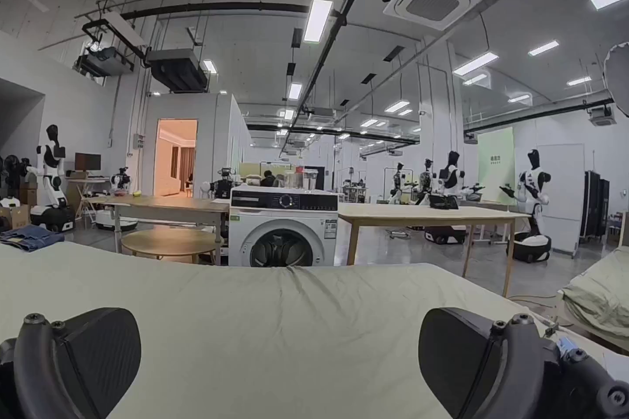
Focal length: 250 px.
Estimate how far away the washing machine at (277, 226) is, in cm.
134.1
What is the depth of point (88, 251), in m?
0.822
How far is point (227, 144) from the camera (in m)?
6.172
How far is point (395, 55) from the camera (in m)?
6.702
